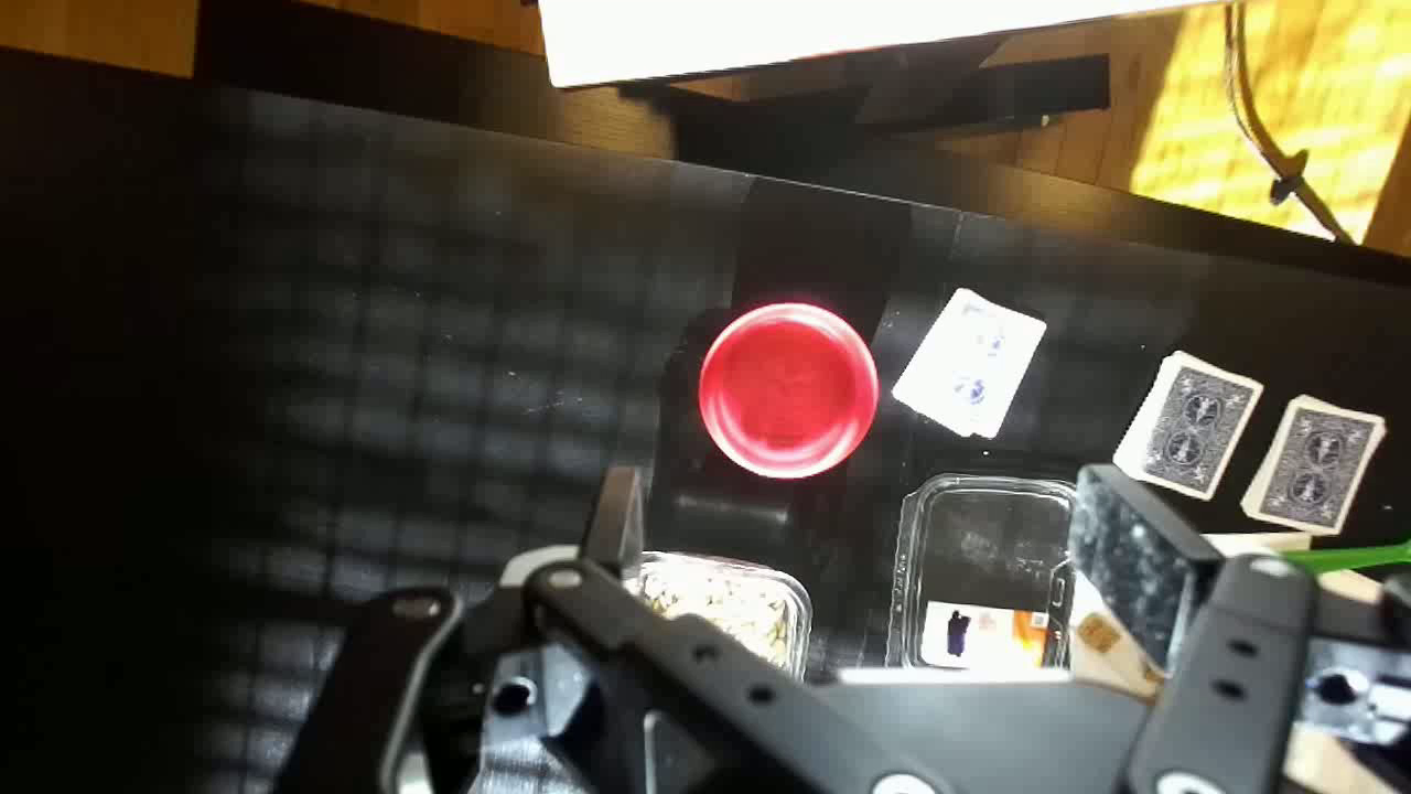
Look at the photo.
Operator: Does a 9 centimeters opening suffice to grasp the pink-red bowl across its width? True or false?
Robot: false
